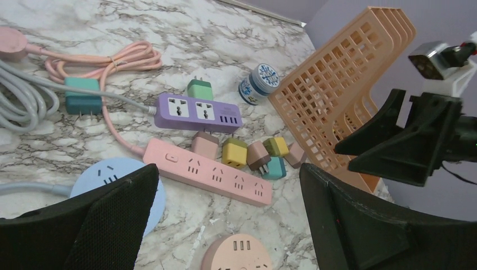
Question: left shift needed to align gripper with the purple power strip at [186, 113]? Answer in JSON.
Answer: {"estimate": true}

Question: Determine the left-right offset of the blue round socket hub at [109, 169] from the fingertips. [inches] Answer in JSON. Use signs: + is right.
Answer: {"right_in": -6.1}

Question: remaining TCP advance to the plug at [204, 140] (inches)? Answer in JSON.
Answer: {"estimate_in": 6.9}

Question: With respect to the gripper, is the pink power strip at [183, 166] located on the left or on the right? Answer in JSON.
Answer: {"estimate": "left"}

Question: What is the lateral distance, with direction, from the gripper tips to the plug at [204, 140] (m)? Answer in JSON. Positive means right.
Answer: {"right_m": -0.051}

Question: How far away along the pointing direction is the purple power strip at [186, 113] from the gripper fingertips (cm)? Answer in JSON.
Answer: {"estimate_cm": 20.9}

